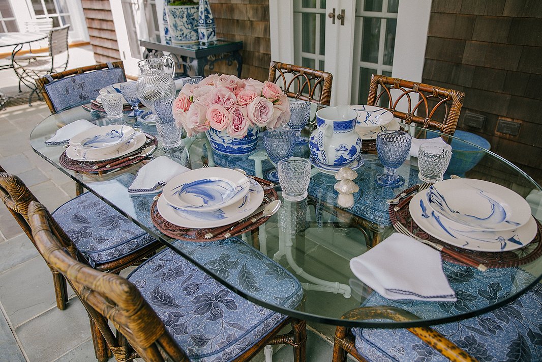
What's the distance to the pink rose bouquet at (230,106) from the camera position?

Roughly 153.8 centimetres.

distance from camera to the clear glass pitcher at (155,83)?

Maybe 185.4 centimetres.

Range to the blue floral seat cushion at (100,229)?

Roughly 170.0 centimetres from the viewpoint.

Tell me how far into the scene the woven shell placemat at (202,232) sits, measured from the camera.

The depth is 126.5 centimetres.

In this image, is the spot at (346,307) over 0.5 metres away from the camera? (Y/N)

Y

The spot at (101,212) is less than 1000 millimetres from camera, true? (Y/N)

N

